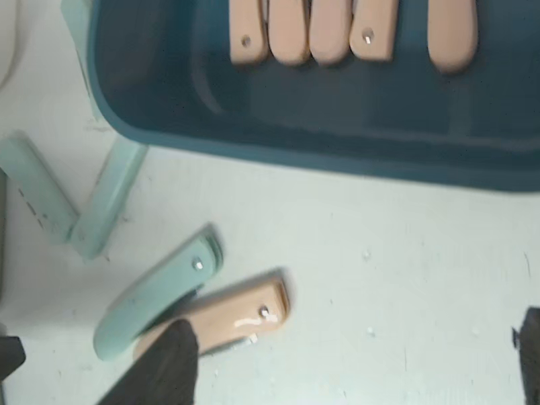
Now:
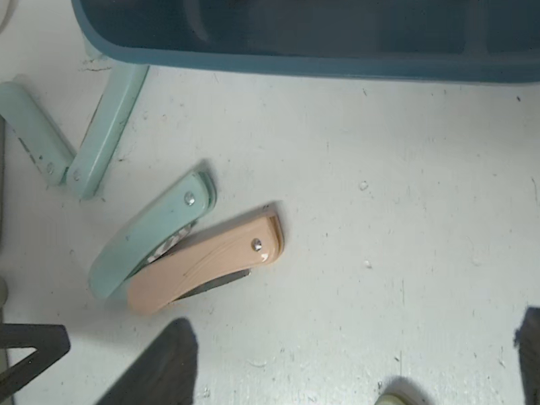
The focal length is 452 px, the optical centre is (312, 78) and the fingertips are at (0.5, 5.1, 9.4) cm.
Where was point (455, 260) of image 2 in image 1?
[454, 331]
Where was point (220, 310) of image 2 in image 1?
[226, 373]
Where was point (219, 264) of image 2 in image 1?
[227, 329]
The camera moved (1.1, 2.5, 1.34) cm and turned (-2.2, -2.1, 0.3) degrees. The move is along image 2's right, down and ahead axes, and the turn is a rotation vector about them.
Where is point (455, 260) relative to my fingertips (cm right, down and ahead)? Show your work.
Same point in image 1: (454, 331)
Lens distortion: small, but non-square pixels can throw off triangulation
Estimated depth ≈ 18.0 cm
Right of the camera ≈ 5.7 cm
Down from the camera ≈ 6.8 cm
From the fingertips = (right, down, depth) - fingertips = (5.7, 6.8, 18.0) - (0.5, 5.1, 9.4) = (5.2, 1.7, 8.6) cm
If I closed now, would that point be between the fingertips? no
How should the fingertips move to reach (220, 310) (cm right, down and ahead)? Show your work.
Same point in image 1: (226, 373)
Lens distortion: small, but non-square pixels can throw off triangulation
Estimated depth ≈ 22.1 cm
Right of the camera ≈ -4.5 cm
Down from the camera ≈ 10.6 cm
From the fingertips = (right, down, depth) - fingertips = (-4.5, 10.6, 22.1) - (0.5, 5.1, 9.4) = (-5.0, 5.5, 12.7) cm
If I closed now, would that point be between the fingertips? no
